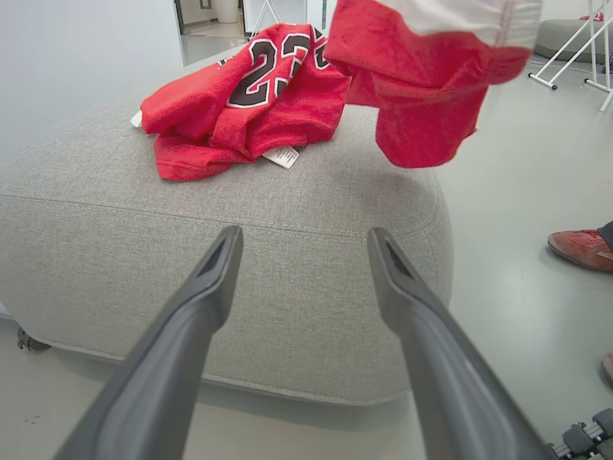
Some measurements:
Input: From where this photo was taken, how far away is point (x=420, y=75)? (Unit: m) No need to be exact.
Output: Looks like 0.18 m.
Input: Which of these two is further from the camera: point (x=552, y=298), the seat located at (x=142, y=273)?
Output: The farther one is point (x=552, y=298).
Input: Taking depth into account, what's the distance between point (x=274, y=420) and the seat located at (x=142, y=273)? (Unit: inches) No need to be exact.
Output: Around 12 in.
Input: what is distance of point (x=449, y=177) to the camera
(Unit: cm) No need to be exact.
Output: Roughly 103 cm from the viewpoint.
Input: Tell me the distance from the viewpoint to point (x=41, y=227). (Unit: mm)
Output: Around 289 mm.
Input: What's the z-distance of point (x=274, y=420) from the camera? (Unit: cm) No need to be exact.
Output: Point (x=274, y=420) sits about 44 cm away.
